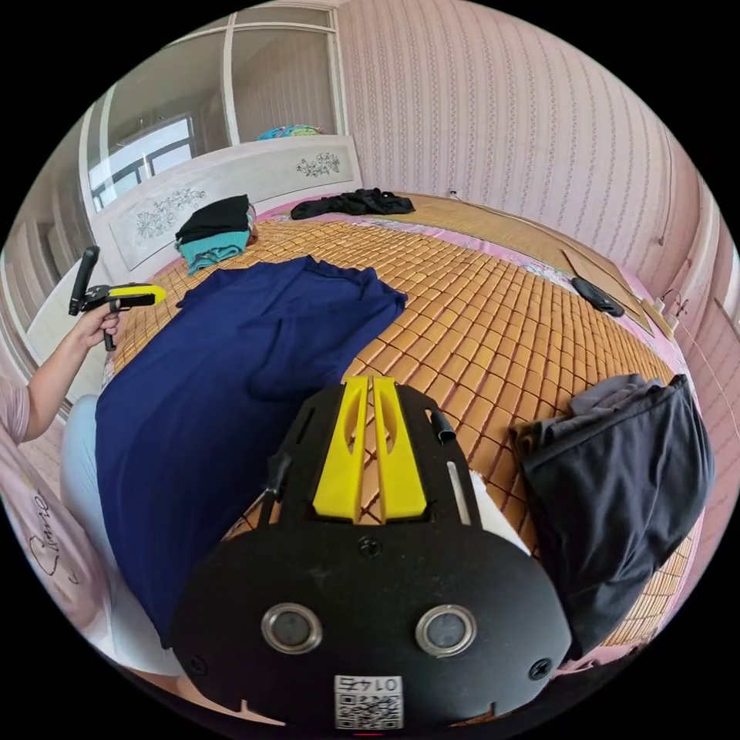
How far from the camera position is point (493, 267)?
0.416m

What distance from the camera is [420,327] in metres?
0.288

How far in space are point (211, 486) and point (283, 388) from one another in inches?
4.98

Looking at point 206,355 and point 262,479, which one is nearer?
point 262,479

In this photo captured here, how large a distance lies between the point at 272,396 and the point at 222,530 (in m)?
0.143

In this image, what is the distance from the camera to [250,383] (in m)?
0.230

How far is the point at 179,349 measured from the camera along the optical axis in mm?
277

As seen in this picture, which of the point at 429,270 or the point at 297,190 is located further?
the point at 297,190

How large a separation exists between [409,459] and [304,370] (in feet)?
0.630

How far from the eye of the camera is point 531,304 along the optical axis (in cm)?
32.5

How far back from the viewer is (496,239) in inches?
22.76

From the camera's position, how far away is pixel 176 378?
0.240m

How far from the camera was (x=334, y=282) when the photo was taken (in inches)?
14.55

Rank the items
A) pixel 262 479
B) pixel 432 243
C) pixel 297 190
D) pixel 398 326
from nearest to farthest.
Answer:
1. pixel 262 479
2. pixel 398 326
3. pixel 432 243
4. pixel 297 190

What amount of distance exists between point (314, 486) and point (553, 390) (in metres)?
0.288

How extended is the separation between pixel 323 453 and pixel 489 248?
688 mm

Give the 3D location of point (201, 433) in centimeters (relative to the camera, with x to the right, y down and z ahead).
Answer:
(-18.6, 6.5, 19.1)

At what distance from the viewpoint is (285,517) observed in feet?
0.171

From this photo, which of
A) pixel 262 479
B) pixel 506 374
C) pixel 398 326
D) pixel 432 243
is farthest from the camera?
pixel 432 243

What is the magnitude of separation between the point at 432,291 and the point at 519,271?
0.937 feet

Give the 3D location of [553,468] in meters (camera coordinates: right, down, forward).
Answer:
(0.138, 0.071, 0.119)

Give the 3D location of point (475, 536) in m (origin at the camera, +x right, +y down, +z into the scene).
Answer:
(0.028, 0.042, 0.043)

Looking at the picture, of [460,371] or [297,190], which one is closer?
[460,371]
